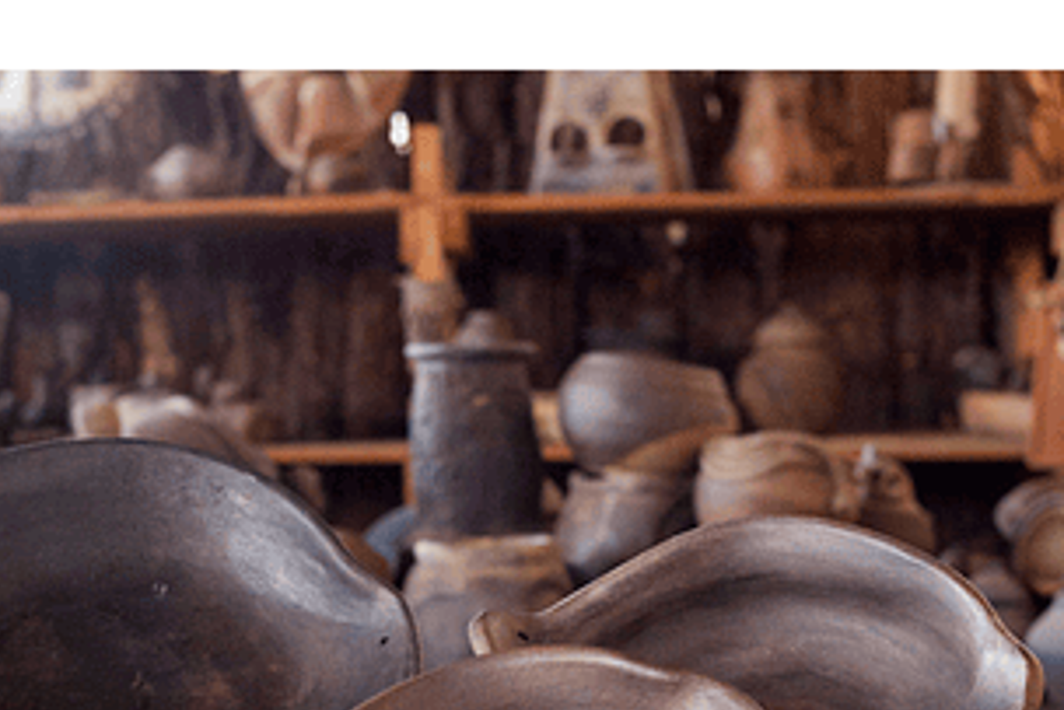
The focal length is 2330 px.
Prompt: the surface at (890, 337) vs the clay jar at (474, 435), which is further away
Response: surface at (890, 337)

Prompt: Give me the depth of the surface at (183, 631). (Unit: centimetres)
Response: 128

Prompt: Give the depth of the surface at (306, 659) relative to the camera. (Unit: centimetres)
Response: 126

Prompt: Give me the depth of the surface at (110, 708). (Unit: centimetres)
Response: 126

